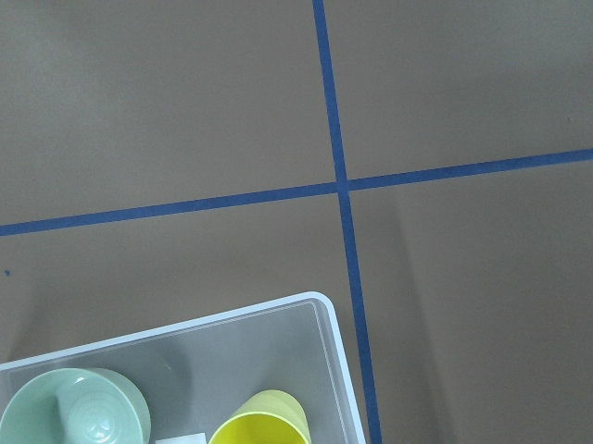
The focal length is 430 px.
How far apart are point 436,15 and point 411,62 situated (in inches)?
1.94

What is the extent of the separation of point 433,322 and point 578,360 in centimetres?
12.4

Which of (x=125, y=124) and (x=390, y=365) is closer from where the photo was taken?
(x=390, y=365)

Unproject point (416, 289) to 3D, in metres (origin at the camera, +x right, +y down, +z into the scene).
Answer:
(0.103, 0.056, 0.373)

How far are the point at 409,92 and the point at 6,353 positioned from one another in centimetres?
43.4

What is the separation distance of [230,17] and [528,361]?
0.404 metres

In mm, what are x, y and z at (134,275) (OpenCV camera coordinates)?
(-146, 46, 388)

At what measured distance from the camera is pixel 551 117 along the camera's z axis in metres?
0.376

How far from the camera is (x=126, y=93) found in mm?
401

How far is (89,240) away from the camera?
39.3 centimetres

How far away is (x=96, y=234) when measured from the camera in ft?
1.290

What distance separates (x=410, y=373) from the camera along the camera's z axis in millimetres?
368

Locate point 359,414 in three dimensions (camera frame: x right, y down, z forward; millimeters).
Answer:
(53, 163, 369)

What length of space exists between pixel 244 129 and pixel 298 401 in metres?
0.246

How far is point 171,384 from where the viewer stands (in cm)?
37.9

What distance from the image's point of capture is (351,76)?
389 mm

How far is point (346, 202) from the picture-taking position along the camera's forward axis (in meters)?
0.382

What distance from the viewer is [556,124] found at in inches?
14.77

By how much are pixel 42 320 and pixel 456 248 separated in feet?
1.233
